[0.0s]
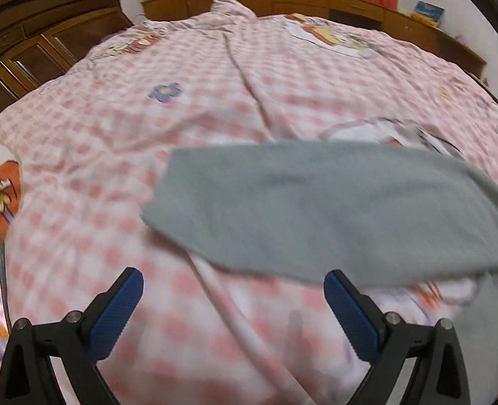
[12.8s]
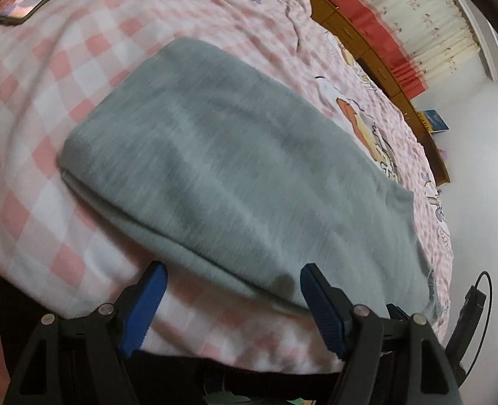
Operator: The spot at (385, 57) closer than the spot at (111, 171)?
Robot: no
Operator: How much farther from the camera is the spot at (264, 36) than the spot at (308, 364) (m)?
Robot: about 0.123 m
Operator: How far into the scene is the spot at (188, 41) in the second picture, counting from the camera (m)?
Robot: about 0.126 m
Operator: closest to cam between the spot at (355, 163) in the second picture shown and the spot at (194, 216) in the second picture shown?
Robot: the spot at (194, 216) in the second picture shown
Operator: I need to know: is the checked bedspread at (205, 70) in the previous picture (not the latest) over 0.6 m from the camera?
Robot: no
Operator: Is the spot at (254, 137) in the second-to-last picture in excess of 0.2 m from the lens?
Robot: yes
